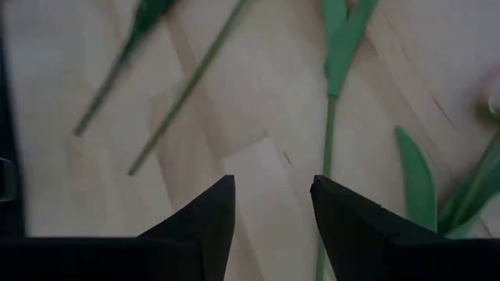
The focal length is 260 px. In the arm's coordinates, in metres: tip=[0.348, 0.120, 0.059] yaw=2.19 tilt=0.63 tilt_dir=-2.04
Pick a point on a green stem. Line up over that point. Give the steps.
Green stem: at (223, 35)
Going straight down, the gripper lands at: (299, 187)
Gap right in the image ≈ -0.058 m
Gap up in the image ≈ 0.124 m
Image right, in the arm's axes = (cos(yaw), sin(yaw)) = (cos(2.19), sin(2.19)) = (-0.580, 0.814)
Image up, in the arm's axes = (-sin(yaw), cos(yaw)) = (-0.814, -0.580)
Move = gap right × image right + gap up × image up = -0.058 × (-0.580, 0.814) + 0.124 × (-0.814, -0.580) = (-0.067, -0.119) m
New position = tip + move = (0.348, 0.120) + (-0.067, -0.119) = (0.281, 0.001) m
Length of the move = √((-0.067)² + (-0.119)²) = 0.137 m
Already lined up (within 0.02 m)? 0.137 ≥ 0.02, so no
